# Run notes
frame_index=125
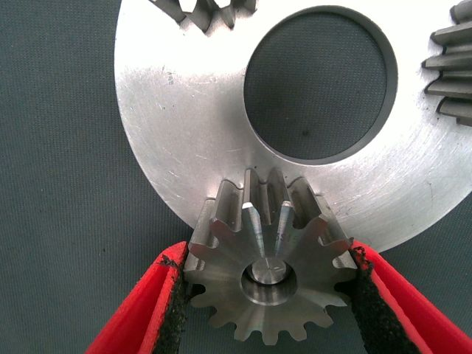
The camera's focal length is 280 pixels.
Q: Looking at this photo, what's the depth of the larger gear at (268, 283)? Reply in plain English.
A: Its depth is about 8.7 cm.
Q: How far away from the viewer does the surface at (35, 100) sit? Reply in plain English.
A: Roughly 10.2 cm from the viewpoint.
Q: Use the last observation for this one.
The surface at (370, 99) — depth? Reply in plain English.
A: The depth is 9.8 cm.
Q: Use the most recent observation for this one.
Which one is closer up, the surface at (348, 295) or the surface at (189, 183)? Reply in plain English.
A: Closer: the surface at (348, 295)
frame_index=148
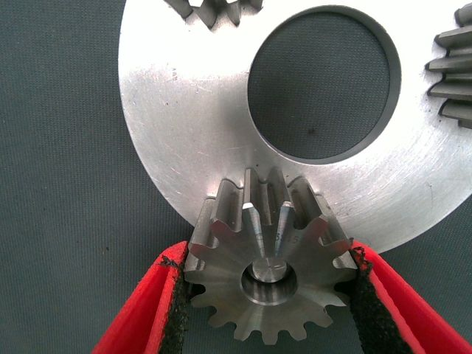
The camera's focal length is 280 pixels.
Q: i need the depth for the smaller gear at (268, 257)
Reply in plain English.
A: Its depth is about 7.8 cm.
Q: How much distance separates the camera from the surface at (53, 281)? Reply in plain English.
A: The camera is 13.0 cm from the surface at (53, 281).
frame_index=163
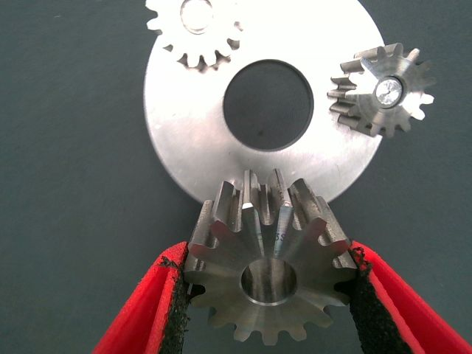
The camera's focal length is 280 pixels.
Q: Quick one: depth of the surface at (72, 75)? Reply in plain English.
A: 15.4 cm, roughly.
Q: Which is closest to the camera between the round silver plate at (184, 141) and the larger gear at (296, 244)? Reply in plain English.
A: Going with the larger gear.
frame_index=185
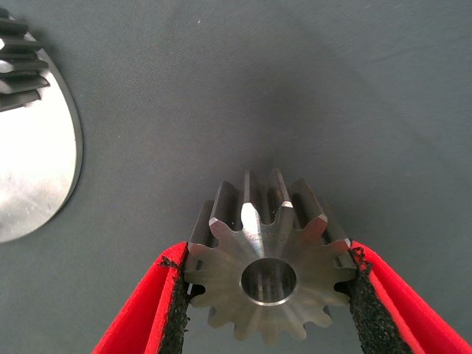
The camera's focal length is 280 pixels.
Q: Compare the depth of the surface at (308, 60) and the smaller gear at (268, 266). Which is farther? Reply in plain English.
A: The farther one is the surface at (308, 60).
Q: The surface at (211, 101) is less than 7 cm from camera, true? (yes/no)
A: no
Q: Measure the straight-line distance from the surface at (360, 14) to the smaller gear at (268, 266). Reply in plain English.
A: approx 11.6 cm
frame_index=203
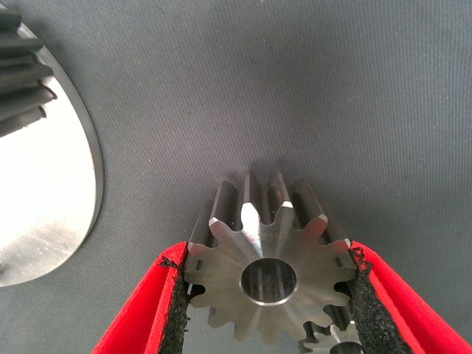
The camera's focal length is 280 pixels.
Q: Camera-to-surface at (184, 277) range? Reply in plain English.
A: It's 7.8 cm away.
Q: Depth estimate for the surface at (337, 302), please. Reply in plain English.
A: Roughly 8.1 cm.
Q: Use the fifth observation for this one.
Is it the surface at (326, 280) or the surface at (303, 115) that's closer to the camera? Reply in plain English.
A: The closer one is the surface at (326, 280).
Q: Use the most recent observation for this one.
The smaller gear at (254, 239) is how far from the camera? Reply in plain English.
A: It's 7.4 cm away.
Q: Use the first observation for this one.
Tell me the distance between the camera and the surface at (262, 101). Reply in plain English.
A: It's 9.9 cm away.
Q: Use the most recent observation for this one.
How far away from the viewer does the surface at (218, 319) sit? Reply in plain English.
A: It's roughly 8.3 cm from the lens.
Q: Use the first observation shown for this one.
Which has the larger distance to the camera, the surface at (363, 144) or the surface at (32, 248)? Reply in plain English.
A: The surface at (32, 248).
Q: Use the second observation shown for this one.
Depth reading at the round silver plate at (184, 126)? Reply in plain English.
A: The camera is 9.7 cm from the round silver plate at (184, 126).
